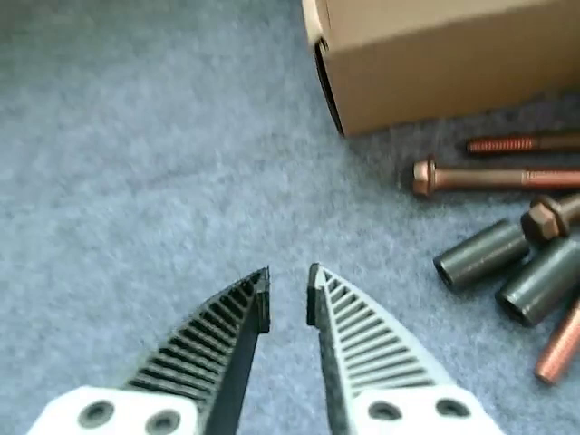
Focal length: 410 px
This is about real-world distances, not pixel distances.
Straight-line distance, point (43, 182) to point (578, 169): 30.4 centimeters.
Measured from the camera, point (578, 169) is 17.3 centimeters away.
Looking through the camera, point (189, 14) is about 28.7 centimeters away.
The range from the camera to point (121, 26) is 30.4 centimeters.
